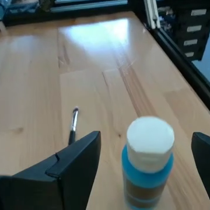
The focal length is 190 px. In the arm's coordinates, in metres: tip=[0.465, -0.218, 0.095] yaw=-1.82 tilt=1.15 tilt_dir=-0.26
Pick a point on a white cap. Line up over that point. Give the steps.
White cap: pixel (150, 135)
Going straight down, the gripper lands at: (145, 139)
Gap right in the picture ≈ 0.002 m
Gap up in the picture ≈ -0.001 m
Picture right, in the arm's axes = (cos(yaw), sin(yaw)) = (cos(-1.82), sin(-1.82)) = (-0.247, -0.969)
Picture up, in the arm's axes = (-sin(yaw), cos(yaw)) = (0.969, -0.247)
Move = gap right × picture right + gap up × picture up = 0.002 × (-0.247, -0.969) + (-0.001) × (0.969, -0.247) = (-0.001, -0.002) m
New position = tip + move = (0.465, -0.218) + (-0.001, -0.002) = (0.464, -0.220) m
Length of the move = √((-0.001)² + (-0.002)²) = 0.002 m
Lined up already (within 0.02 m)? 0.002 < 0.02, so yes
